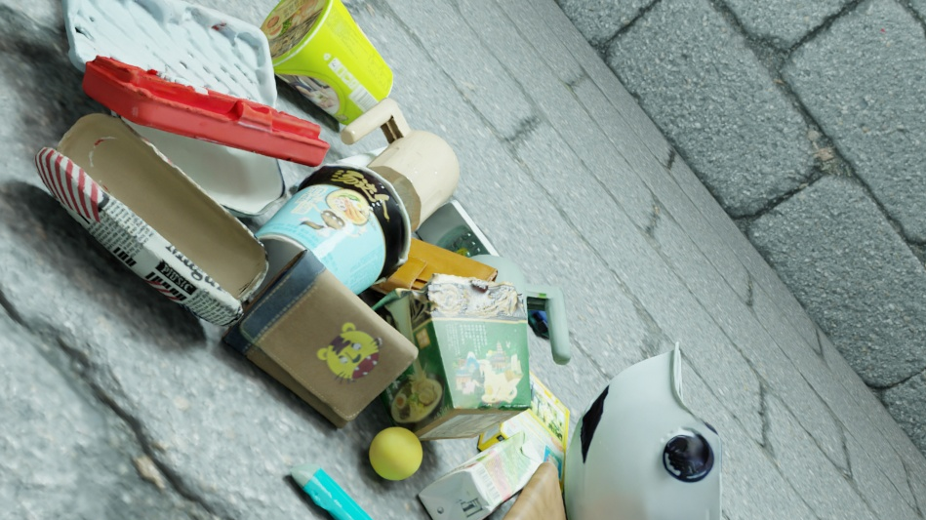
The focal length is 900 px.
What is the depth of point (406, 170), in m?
0.854
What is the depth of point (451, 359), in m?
0.660
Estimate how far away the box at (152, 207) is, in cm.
59.3
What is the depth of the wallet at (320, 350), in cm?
64.4
